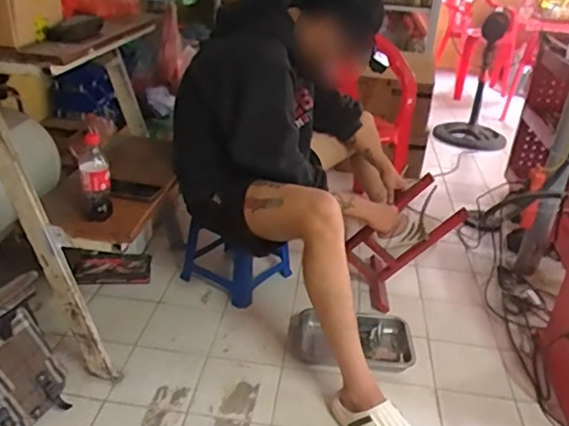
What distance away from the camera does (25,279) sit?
1.09 m

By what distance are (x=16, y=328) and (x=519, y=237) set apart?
4.957ft

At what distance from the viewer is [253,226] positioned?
135.6 centimetres

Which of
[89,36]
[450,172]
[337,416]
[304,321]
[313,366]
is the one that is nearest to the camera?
[89,36]

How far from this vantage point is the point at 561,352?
53.98 inches

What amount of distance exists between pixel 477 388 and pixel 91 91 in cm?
157.8

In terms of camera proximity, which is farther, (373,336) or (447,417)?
(373,336)

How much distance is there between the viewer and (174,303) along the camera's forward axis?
1.59 m

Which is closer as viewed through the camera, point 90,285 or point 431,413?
point 431,413

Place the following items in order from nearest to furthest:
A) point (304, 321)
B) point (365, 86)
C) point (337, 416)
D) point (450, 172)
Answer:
point (337, 416) → point (304, 321) → point (365, 86) → point (450, 172)

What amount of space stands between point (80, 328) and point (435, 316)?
0.98 m

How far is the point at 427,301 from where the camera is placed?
1.72 meters

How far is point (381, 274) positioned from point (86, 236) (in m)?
0.92

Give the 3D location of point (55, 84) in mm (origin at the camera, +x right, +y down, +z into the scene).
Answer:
(-780, -438, 1932)

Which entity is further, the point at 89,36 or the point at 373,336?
the point at 373,336

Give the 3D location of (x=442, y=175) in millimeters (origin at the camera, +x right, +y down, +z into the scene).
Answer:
(706, -168, 2525)

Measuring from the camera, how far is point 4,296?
103.1 cm

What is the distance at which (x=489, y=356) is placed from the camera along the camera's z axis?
1.52 meters

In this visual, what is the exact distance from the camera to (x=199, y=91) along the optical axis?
1.38 metres

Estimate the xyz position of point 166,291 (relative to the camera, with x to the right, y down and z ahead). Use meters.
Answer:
(-0.336, 0.225, 1.615)

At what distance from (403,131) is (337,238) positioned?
85.6 cm

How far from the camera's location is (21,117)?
1.50 meters

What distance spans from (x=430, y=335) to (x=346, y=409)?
404 millimetres
